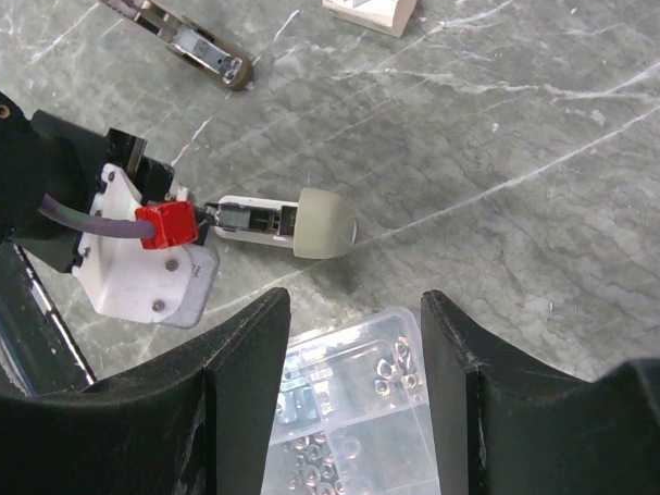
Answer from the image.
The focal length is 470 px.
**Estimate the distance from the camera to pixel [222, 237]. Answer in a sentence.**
Pixel [222, 237] sits 33.8 cm from the camera.

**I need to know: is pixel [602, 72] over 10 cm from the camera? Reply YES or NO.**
YES.

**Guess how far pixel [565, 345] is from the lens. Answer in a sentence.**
The distance between the camera and pixel [565, 345] comes out to 24.4 cm.

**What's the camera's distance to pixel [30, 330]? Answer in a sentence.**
The distance between the camera and pixel [30, 330] comes out to 43.4 cm.

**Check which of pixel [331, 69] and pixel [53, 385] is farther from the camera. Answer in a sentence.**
From the camera's viewpoint, the farther of pixel [331, 69] and pixel [53, 385] is pixel [53, 385].

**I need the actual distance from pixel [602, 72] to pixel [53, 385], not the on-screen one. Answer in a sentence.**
The real-world distance between pixel [602, 72] and pixel [53, 385] is approximately 46.8 cm.

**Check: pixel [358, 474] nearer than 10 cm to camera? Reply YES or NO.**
NO.

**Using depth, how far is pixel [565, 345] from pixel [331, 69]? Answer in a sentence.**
The segment joining pixel [565, 345] and pixel [331, 69] has a length of 22.5 cm.

